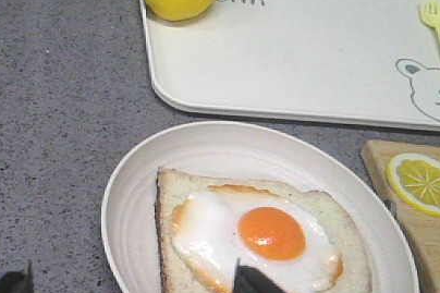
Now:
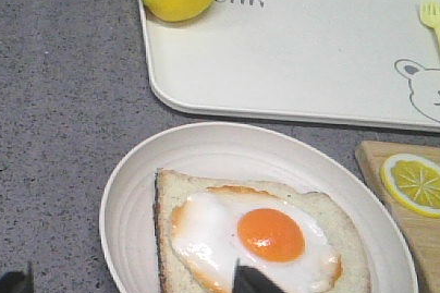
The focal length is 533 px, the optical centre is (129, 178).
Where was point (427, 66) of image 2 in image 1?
[428, 66]
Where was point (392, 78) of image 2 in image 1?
[393, 78]
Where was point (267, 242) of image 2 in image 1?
[268, 240]
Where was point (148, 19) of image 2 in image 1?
[149, 18]
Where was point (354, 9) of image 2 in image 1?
[355, 8]
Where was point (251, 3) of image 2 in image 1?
[252, 2]
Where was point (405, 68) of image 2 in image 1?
[406, 67]
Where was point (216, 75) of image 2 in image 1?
[217, 74]
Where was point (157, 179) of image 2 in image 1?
[158, 177]
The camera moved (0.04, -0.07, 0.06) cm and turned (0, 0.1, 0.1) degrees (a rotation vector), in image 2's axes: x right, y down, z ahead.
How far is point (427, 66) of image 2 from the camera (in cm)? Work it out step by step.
Same point in image 1: (428, 66)
Lens distortion: small
Corrected for the turn = (428, 66) rotated by (0, -0.1, -0.1) degrees = (427, 66)
Disparity in x = 427 - 427 = 0 px, too small to triangulate
Depth ≈ 54.0 cm
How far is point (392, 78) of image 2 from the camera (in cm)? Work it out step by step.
Same point in image 1: (393, 78)
Lens distortion: small
Corrected for the turn = (393, 78) rotated by (0, -0.1, -0.1) degrees = (392, 78)
Disparity in x = 392 - 392 = 0 px, too small to triangulate
Depth ≈ 51.6 cm
